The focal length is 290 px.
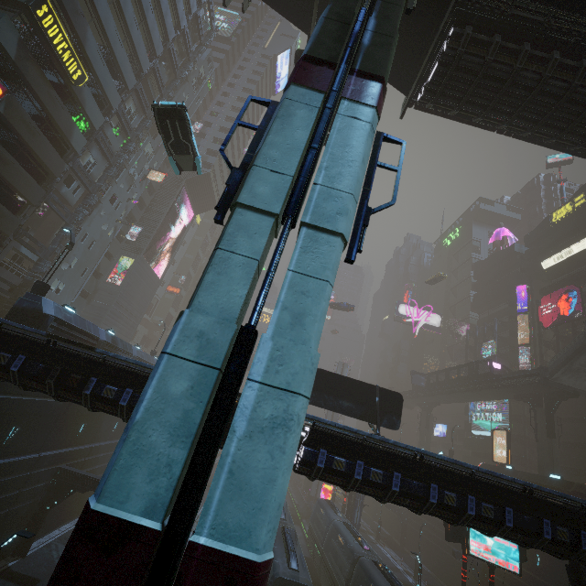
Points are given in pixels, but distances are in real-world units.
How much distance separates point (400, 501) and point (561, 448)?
42.6 m

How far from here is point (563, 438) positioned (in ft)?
123

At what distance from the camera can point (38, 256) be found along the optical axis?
26219mm

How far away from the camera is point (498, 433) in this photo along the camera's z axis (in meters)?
47.3

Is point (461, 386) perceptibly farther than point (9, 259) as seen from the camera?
Yes

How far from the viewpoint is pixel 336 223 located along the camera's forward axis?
5.04m

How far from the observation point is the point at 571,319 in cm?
3931

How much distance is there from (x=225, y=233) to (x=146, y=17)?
121 feet

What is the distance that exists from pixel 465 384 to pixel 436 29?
142ft

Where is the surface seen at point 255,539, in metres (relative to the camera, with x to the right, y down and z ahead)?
(-0.41, 2.75, 3.26)

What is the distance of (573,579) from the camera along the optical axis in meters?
11.8

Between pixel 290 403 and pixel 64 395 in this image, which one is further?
pixel 64 395

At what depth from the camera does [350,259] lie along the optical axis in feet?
16.9

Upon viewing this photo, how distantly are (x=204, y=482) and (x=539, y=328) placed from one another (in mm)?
56135

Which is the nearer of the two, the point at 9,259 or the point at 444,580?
the point at 9,259

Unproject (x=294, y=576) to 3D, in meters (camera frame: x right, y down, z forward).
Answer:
(0.08, 16.43, 16.98)

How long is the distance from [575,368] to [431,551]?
30.5 metres

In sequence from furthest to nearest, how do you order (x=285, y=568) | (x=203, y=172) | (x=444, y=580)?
(x=203, y=172)
(x=444, y=580)
(x=285, y=568)

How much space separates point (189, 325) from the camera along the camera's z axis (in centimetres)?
411

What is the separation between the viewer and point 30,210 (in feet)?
84.9

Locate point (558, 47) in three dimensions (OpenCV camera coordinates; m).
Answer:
(11.52, -10.68, 12.73)

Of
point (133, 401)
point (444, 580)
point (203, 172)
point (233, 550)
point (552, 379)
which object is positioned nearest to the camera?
point (233, 550)

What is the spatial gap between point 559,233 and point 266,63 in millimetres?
64169
